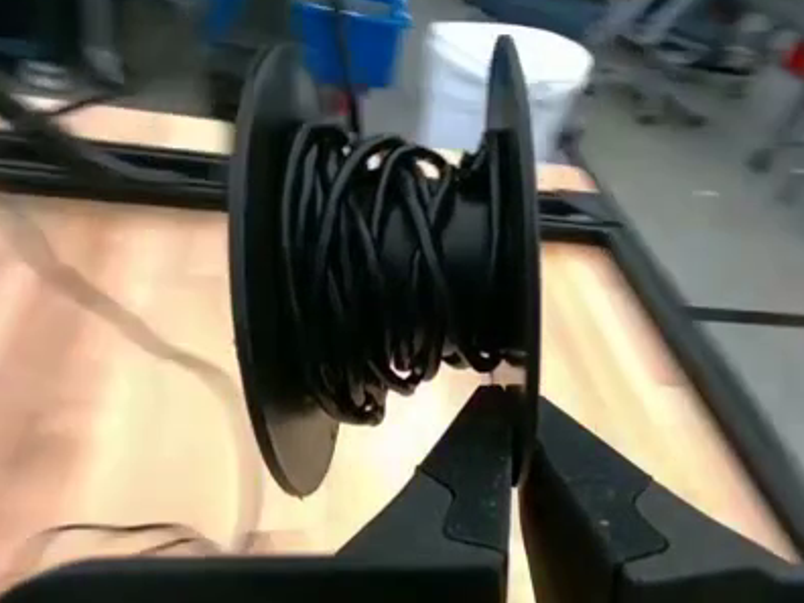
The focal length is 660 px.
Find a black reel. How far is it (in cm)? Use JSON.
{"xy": [382, 254], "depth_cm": 10.9}
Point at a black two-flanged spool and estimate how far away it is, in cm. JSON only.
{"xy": [486, 214], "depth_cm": 10.8}
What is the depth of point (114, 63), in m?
2.28
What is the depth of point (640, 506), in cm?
6.7
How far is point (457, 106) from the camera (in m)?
1.71
